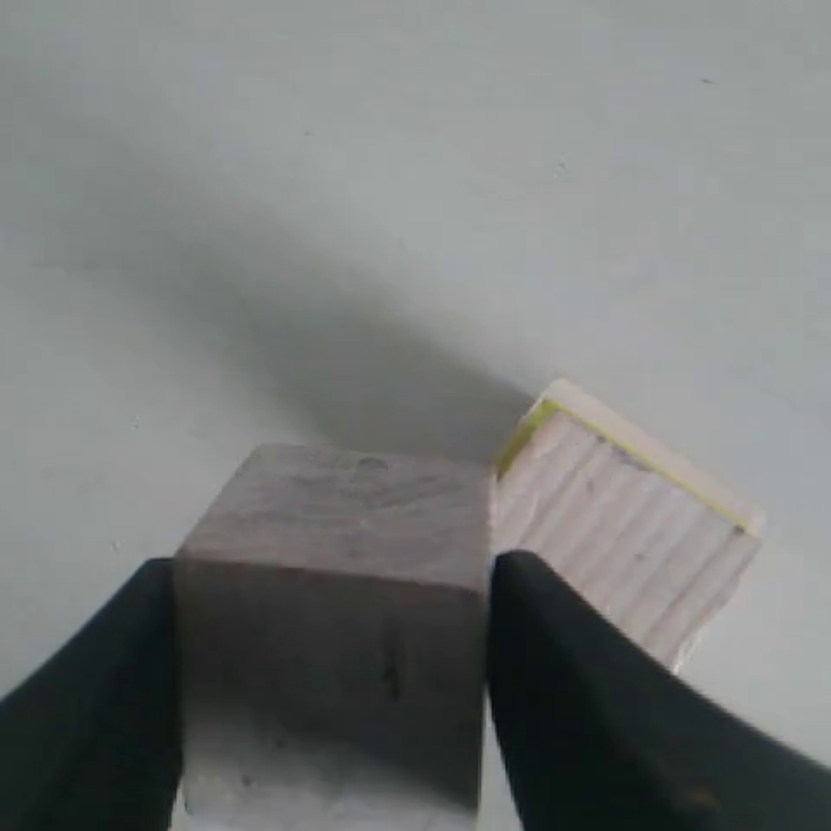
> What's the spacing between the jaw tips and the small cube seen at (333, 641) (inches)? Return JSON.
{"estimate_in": 0.8}
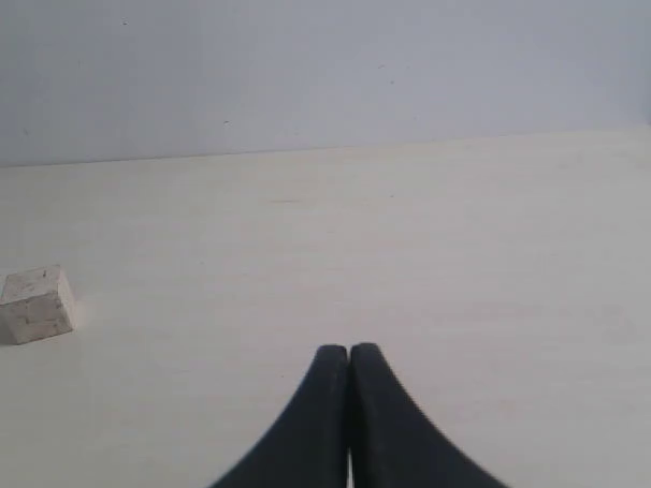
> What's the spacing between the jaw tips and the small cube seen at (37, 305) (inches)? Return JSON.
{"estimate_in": 13.7}
